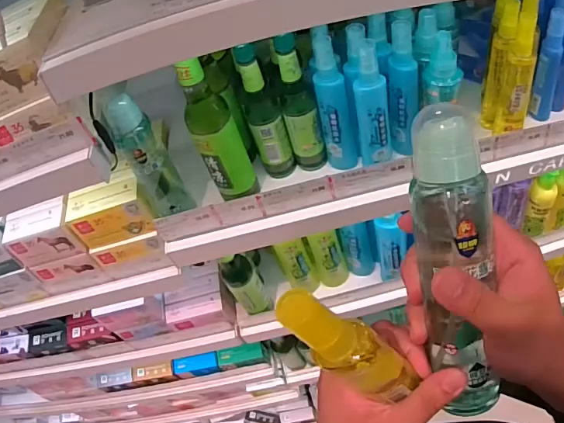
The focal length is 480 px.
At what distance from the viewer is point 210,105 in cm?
46.1

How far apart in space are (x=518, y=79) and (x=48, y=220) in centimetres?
56.3

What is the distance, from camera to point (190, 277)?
77.4 centimetres

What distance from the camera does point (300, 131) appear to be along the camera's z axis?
530 mm

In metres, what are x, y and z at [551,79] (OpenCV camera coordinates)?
(0.318, -0.161, 0.494)

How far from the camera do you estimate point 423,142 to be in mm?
230

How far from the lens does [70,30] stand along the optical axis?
1.235 feet

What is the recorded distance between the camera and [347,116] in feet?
1.648

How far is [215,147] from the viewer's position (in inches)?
19.44

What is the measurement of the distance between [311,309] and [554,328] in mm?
137

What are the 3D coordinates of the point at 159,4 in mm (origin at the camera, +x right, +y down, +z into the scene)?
(-101, -151, 333)

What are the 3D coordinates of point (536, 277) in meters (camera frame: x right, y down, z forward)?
(0.138, 0.038, 0.235)

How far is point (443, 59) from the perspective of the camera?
0.429m

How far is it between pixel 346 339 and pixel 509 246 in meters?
0.112

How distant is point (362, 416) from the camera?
271 millimetres
